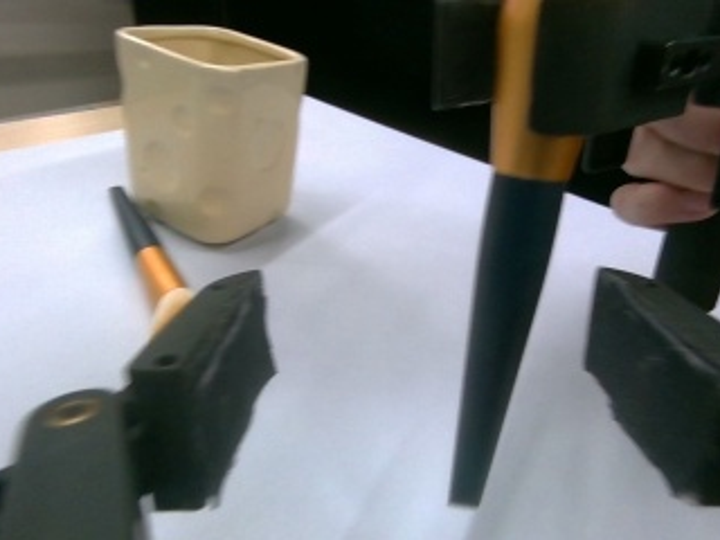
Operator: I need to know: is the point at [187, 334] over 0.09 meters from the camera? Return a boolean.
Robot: False
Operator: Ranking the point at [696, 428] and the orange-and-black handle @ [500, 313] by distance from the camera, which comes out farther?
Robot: The orange-and-black handle @ [500, 313]
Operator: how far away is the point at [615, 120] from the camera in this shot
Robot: About 0.085 meters
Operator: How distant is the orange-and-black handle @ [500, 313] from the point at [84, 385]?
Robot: About 0.178 meters
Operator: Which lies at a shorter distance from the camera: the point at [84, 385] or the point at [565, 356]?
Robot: The point at [84, 385]
